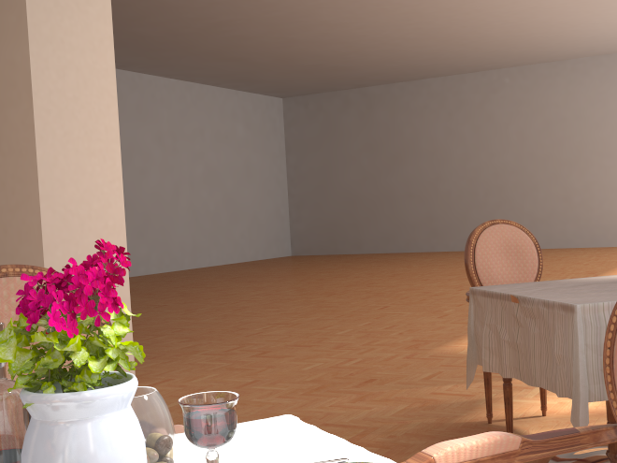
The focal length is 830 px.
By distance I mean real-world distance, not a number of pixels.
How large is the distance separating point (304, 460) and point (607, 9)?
1340 cm

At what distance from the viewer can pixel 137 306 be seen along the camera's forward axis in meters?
10.3

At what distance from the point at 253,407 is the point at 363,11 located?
917cm

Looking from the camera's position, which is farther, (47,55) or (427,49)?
(427,49)

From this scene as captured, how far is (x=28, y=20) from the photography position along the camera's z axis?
4676mm

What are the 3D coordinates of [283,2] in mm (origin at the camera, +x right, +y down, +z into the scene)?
(-342, -3211, 11719)

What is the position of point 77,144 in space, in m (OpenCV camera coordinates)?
(-1.35, -0.51, 4.94)

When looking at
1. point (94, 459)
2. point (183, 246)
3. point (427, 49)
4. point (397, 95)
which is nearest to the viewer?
point (94, 459)

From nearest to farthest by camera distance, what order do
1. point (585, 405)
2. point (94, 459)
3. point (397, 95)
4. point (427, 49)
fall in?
point (94, 459) < point (585, 405) < point (427, 49) < point (397, 95)

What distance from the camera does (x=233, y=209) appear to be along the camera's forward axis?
19150 mm

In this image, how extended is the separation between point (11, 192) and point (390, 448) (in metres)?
2.68

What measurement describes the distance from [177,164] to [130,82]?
6.53ft

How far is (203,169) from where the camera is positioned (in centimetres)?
1828

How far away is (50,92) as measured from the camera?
15.7ft

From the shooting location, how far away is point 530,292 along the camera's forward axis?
9.65ft

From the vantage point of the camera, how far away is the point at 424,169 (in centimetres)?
1921

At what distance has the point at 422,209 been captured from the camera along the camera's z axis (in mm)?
19280

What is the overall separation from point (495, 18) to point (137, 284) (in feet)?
24.0

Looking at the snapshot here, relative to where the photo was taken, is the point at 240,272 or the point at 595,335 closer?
the point at 595,335

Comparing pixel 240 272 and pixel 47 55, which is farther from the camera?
pixel 240 272

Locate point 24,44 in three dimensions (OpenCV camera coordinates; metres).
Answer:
(-1.57, -1.03, 4.69)

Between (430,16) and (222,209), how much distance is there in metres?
7.57

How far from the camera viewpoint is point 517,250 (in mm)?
3820
